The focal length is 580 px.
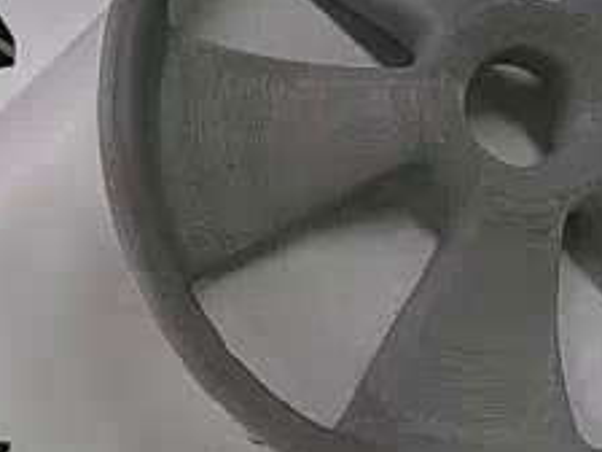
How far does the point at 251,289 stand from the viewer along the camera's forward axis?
0.238 m

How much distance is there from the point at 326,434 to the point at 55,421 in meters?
0.110

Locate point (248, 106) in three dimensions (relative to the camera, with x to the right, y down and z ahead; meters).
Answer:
(-0.020, -0.044, 0.219)

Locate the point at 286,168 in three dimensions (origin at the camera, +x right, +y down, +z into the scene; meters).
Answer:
(-0.006, -0.021, 0.219)

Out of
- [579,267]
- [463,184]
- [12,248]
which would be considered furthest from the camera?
[579,267]

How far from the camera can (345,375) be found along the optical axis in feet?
0.773

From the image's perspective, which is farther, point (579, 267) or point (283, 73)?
point (579, 267)

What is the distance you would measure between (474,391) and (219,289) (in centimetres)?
10.8

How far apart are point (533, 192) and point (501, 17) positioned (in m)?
0.065

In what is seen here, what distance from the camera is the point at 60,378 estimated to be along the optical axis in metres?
0.227

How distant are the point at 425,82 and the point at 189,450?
16.9 cm

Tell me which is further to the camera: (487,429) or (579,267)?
(579,267)

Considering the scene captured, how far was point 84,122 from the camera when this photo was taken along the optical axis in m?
0.241

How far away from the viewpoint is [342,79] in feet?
0.704

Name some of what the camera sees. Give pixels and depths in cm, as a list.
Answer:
- wheel [490, 343]: 22.0 cm

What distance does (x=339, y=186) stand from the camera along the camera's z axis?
21.7cm

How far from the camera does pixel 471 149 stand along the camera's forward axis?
0.680 ft

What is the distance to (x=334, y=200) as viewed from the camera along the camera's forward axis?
22.0 centimetres
